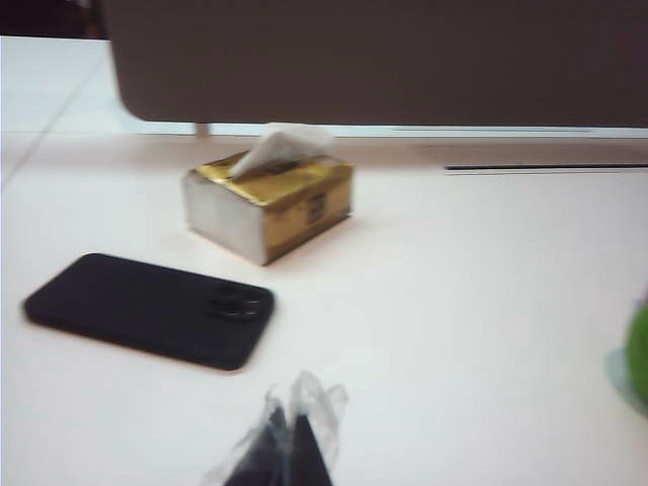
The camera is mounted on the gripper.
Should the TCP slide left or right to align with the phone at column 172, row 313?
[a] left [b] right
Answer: [a] left
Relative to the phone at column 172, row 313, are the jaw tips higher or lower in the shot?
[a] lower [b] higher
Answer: [a] lower
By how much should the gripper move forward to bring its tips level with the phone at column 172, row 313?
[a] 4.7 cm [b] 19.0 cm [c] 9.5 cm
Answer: [b] 19.0 cm
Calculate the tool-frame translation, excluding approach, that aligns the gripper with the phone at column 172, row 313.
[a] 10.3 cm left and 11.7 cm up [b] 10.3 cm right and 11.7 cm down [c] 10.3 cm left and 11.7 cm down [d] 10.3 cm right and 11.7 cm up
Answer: [c] 10.3 cm left and 11.7 cm down
